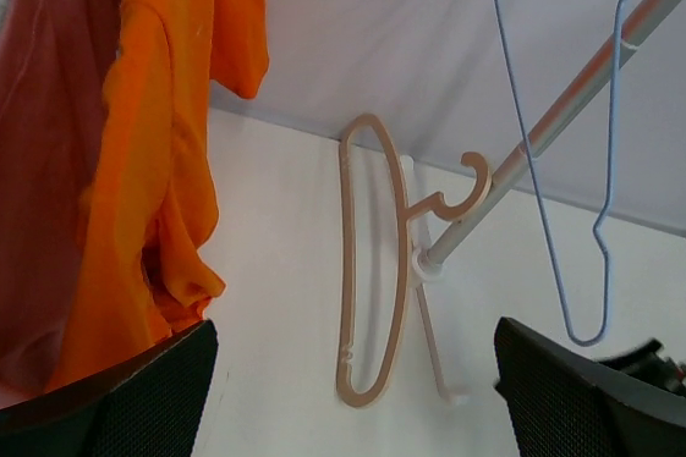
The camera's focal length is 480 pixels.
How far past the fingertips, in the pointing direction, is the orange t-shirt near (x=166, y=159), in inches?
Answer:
4 in more.
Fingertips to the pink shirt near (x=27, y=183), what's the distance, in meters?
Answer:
Something like 0.18 m.
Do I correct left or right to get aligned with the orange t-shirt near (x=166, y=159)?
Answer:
Left, as far as I can tell.
